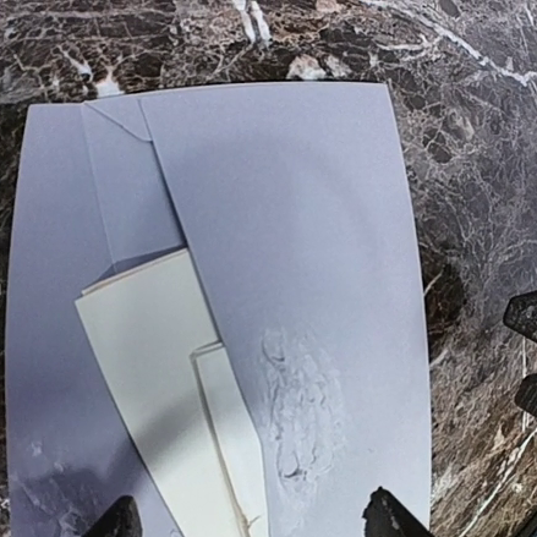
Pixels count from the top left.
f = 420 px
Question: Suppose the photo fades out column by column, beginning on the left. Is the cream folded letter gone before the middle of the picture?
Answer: yes

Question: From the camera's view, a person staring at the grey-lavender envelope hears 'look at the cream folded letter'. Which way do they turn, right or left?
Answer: left

